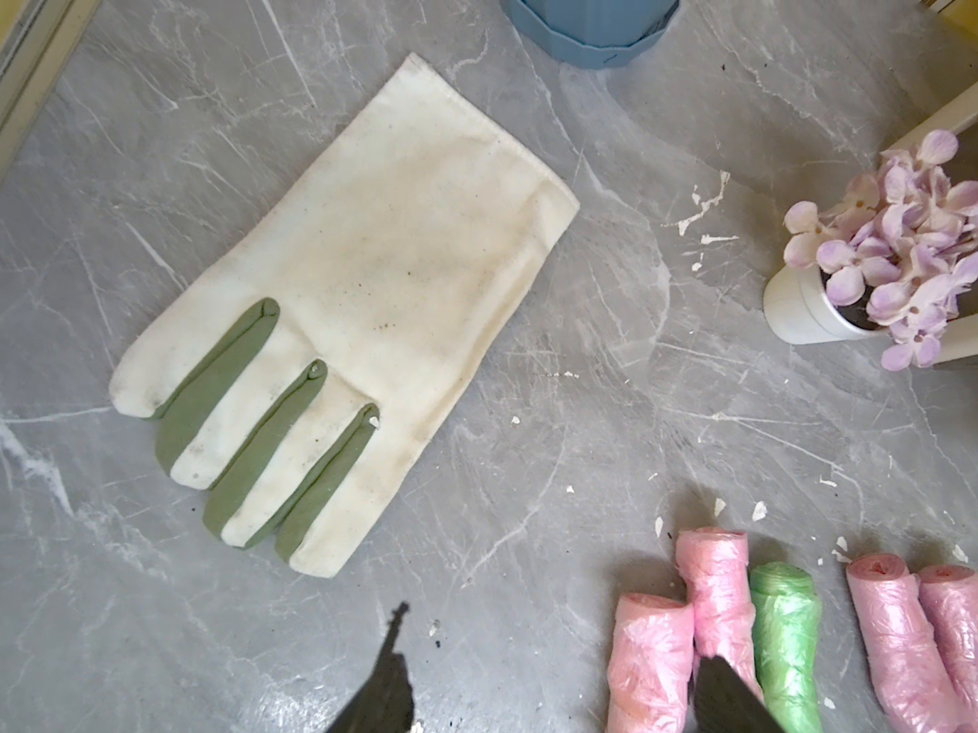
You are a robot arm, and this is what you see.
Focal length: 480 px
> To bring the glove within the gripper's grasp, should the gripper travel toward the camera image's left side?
yes
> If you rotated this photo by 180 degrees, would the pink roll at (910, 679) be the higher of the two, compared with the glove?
yes
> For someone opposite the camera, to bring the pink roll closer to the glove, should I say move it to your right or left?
right
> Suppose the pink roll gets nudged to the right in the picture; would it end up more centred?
no
